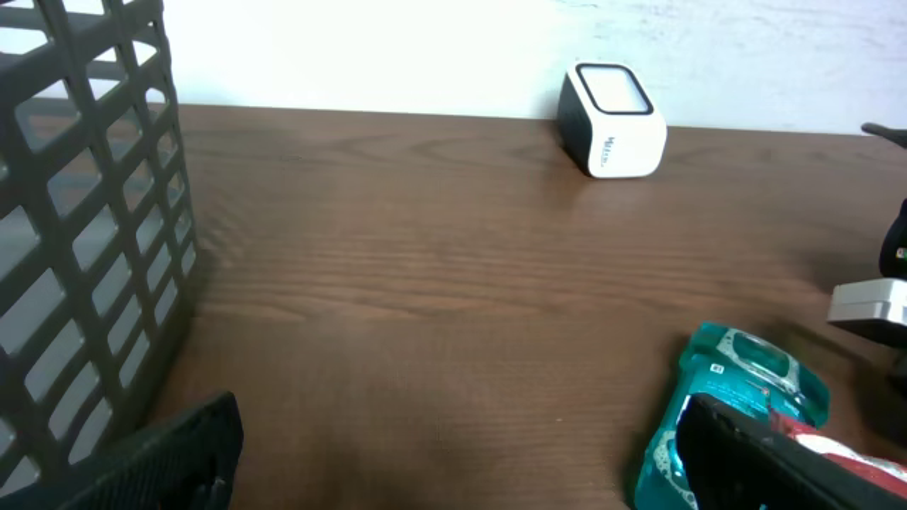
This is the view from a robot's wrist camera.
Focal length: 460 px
Operator: Tell me whether the teal pack is left or right of the end effector.
Robot: Right.
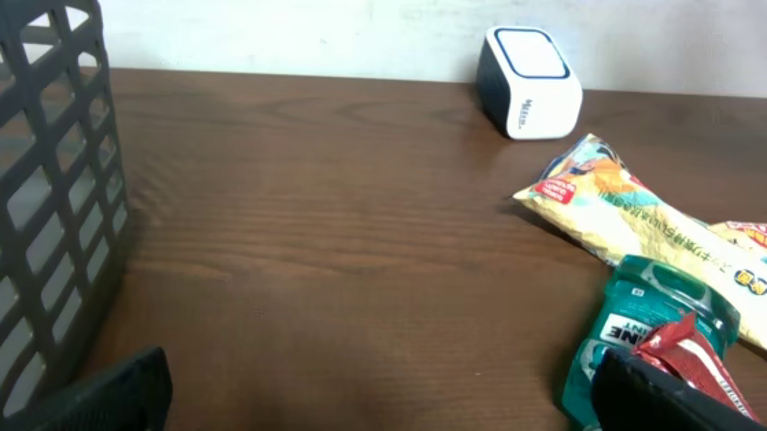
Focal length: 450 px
Operator: Tell me whether the yellow snack bag at [747, 257] is left or right of the end effector.
Robot: Right.
